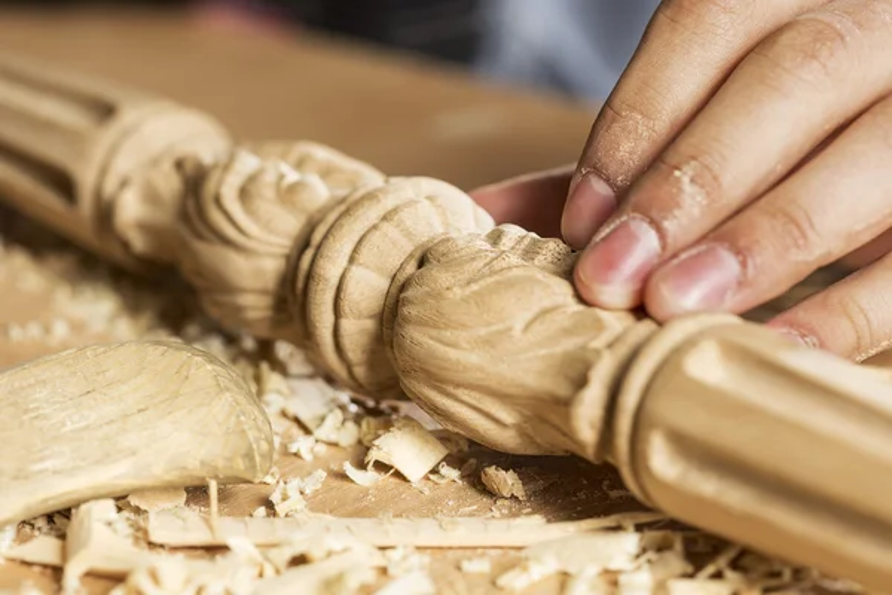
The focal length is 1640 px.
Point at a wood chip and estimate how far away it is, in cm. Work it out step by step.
Position in the image: (357, 527)
Endpoints: (147, 527), (593, 527)
Size in the image = 593 − 147 = 446 px
Real size ≈ 7.3 cm
Distance from the camera = focal length × real size / size in the image = 1640 × 7.3 / 446 = 26.8 cm
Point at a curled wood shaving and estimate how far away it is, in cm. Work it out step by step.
Position in the image: (408, 449)
Endpoints: (372, 445), (448, 452)
Size in the image = √((448 − 372)² + (452 − 445)²) = 76 px
Real size ≈ 1.3 cm
Distance from the camera = focal length × real size / size in the image = 1640 × 1.3 / 76 = 28.1 cm
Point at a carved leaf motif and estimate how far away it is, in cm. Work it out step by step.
Position in the image: (500, 339)
Endpoints: (440, 241), (580, 452)
Size in the image = √((580 − 440)² + (452 − 241)²) = 253 px
Real size ≈ 4.1 cm
Distance from the camera = focal length × real size / size in the image = 1640 × 4.1 / 253 = 26.6 cm
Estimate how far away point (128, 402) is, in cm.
27.7
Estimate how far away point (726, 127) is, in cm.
27.4
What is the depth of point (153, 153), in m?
0.381
